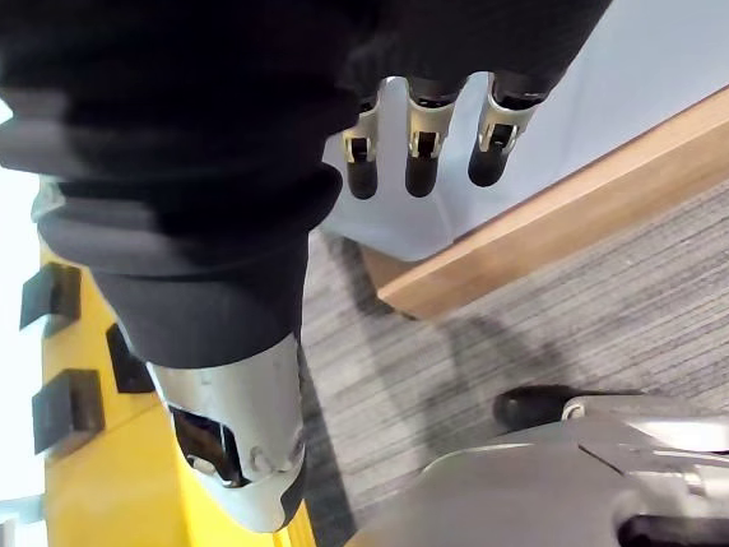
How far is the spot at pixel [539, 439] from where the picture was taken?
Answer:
0.186 m.
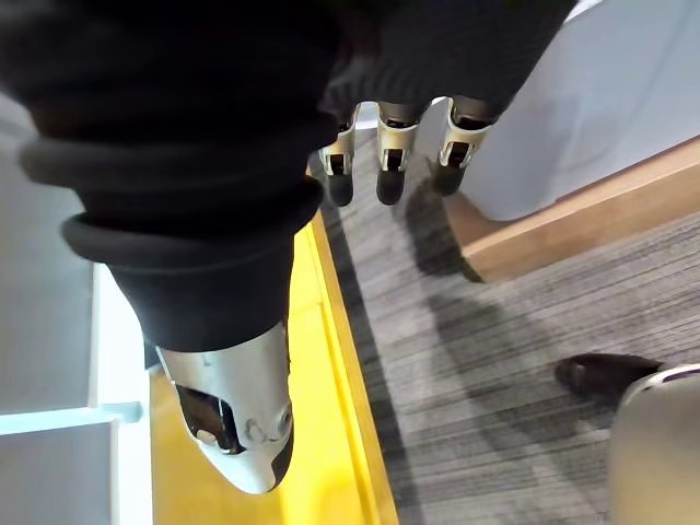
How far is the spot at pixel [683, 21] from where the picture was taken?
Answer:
0.175 m.
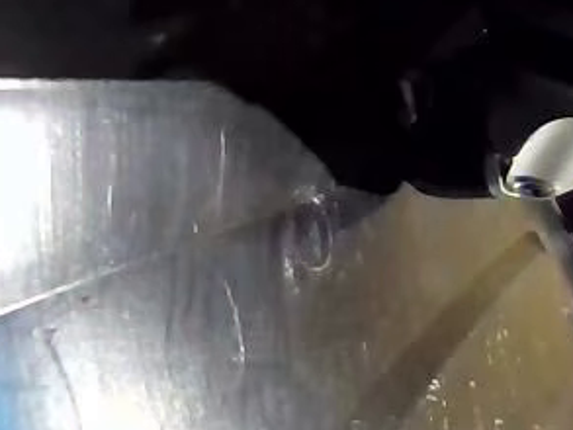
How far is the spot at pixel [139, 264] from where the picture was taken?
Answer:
0.068 m.
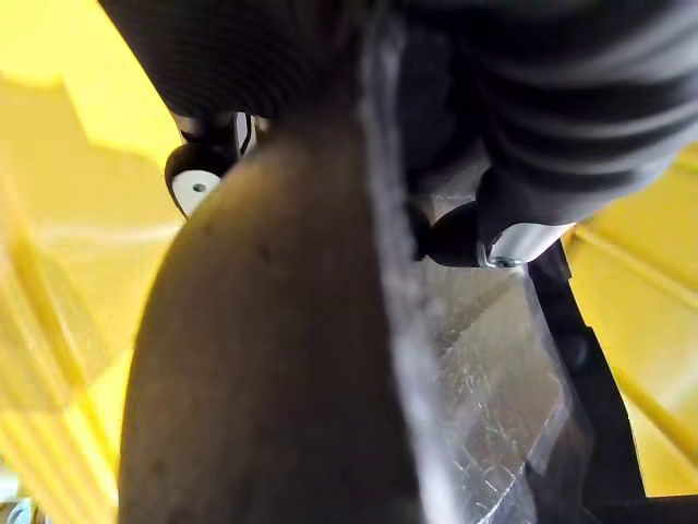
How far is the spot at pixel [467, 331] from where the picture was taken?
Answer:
0.151 m.
